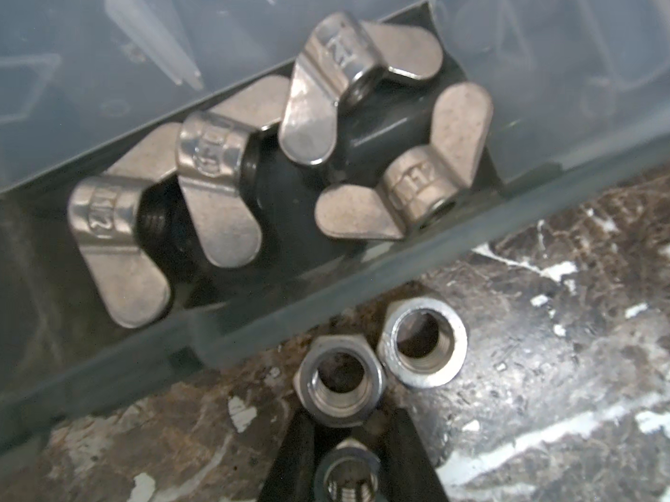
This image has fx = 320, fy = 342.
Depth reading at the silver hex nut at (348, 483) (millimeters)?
Estimated at 93mm.

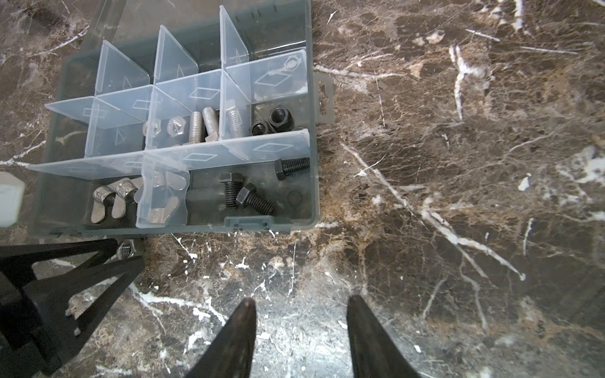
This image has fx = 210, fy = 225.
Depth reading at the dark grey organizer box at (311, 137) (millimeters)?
Estimated at 164mm.

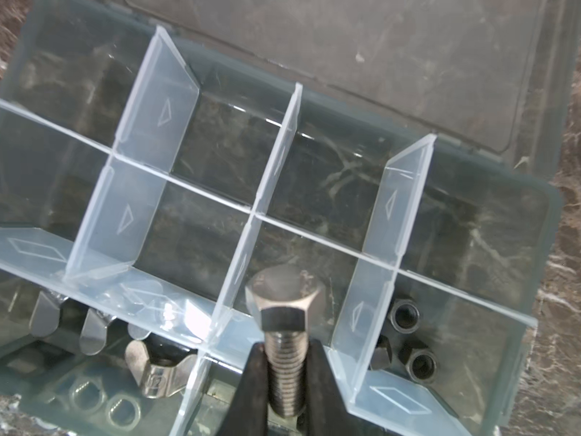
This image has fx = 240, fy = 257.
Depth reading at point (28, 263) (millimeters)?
Estimated at 120mm.

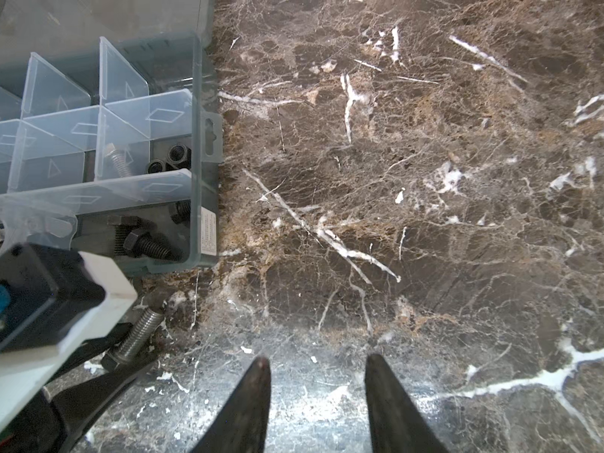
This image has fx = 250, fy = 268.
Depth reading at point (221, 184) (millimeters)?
Estimated at 252mm.

